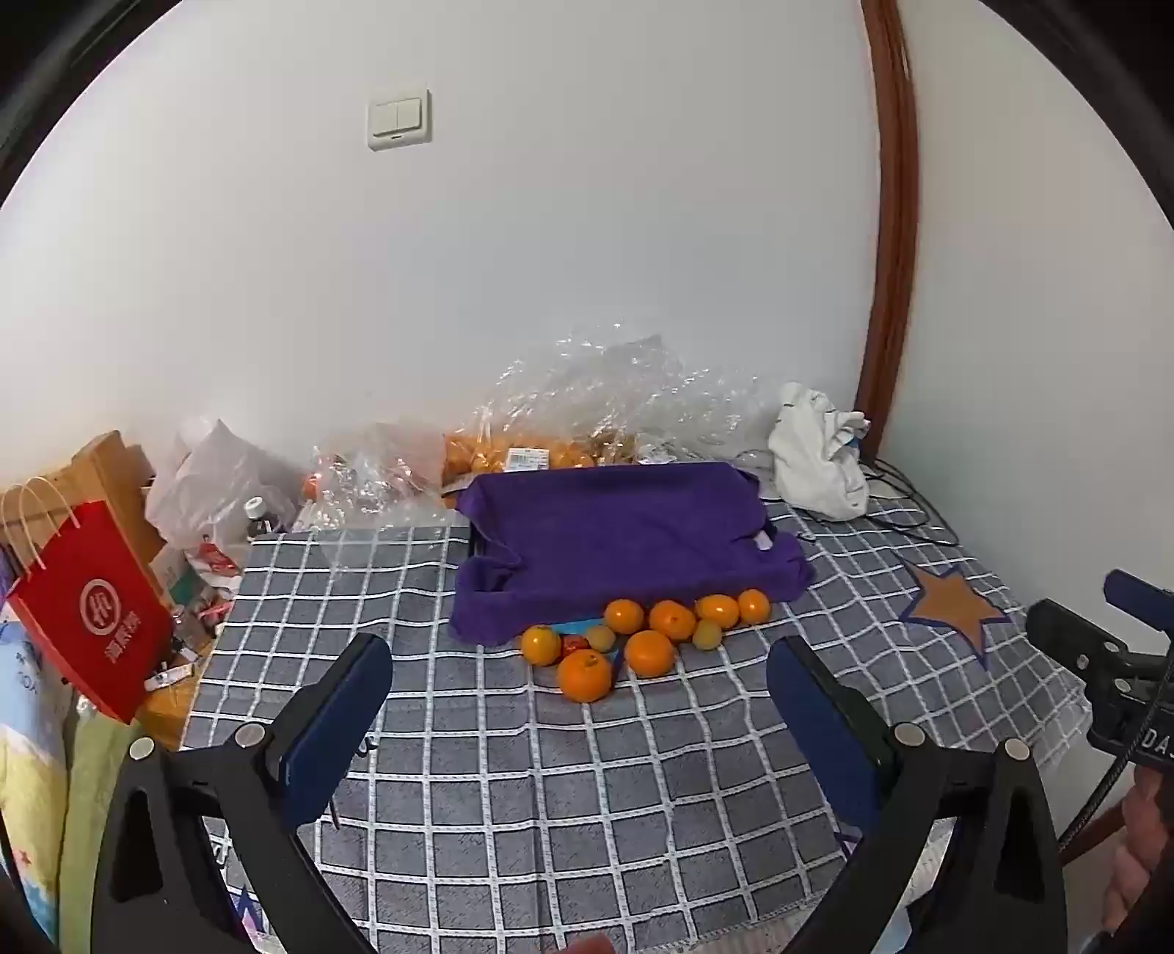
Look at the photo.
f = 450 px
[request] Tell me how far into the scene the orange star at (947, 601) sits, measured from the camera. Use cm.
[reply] 39.4 cm
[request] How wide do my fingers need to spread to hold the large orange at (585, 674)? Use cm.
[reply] 4.2 cm
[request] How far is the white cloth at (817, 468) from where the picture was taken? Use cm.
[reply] 52.0 cm
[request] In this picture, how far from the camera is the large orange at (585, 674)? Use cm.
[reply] 32.7 cm
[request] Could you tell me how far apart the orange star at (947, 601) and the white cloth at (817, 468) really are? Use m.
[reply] 0.244 m
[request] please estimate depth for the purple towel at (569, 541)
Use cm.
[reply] 49.4 cm
